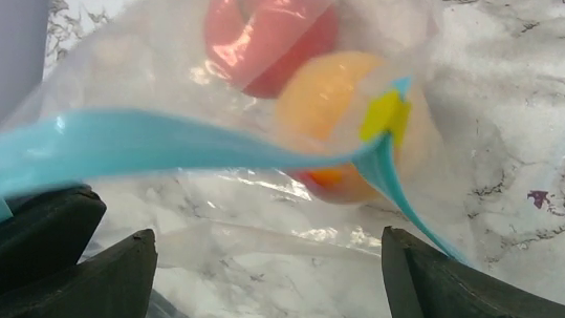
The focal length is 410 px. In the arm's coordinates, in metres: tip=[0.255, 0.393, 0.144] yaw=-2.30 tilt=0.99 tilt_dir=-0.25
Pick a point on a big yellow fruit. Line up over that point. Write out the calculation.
Big yellow fruit: pixel (314, 102)
Where the gripper would land: (397, 210)
Offset right in the image ≈ -0.014 m
Offset up in the image ≈ 0.058 m
Image right, in the arm's axes = (cos(yaw), sin(yaw)) = (cos(-2.30), sin(-2.30)) = (-0.666, -0.746)
Image up, in the arm's axes = (-sin(yaw), cos(yaw)) = (0.746, -0.666)
Move = offset right · image right + offset up · image up = -0.014 · (-0.666, -0.746) + 0.058 · (0.746, -0.666) = (0.053, -0.028) m
Goal = tip + move = (0.255, 0.393) + (0.053, -0.028) = (0.308, 0.365) m
Length of the move = √(0.053² + (-0.028)²) = 0.060 m
Lined up before moving (within 0.02 m)? 0.060 ≥ 0.02, so no
